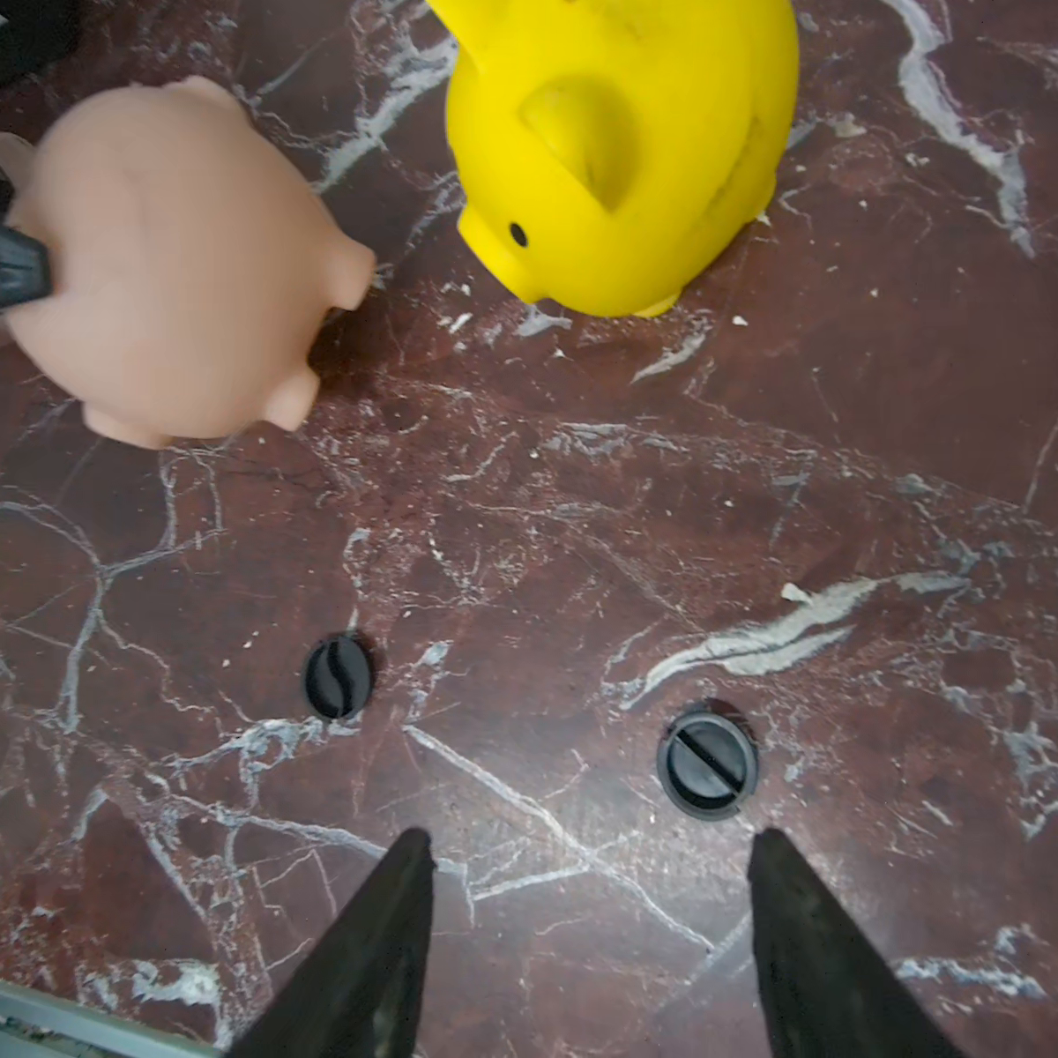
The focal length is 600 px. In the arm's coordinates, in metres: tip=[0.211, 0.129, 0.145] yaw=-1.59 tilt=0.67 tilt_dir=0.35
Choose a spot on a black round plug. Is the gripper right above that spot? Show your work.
Black round plug: pixel (707, 763)
Spot straight below the gripper: (687, 726)
Error right in the picture ≈ 0.007 m
Error up in the picture ≈ -0.012 m
Picture right, in the arm's axes = (cos(yaw), sin(yaw)) = (cos(-1.59), sin(-1.59)) = (-0.019, -1.000)
Picture up, in the arm's axes = (-sin(yaw), cos(yaw)) = (1.000, -0.019)
Move = error right × picture right + error up × picture up = 0.007 × (-0.019, -1.000) + (-0.012) × (1.000, -0.019) = (-0.012, -0.007) m
New position = tip + move = (0.211, 0.129) + (-0.012, -0.007) = (0.199, 0.122) m
Distance to move = √((-0.012)² + (-0.007)²) = 0.014 m
Lined up (within 0.02 m)? 0.014 < 0.02, so yes
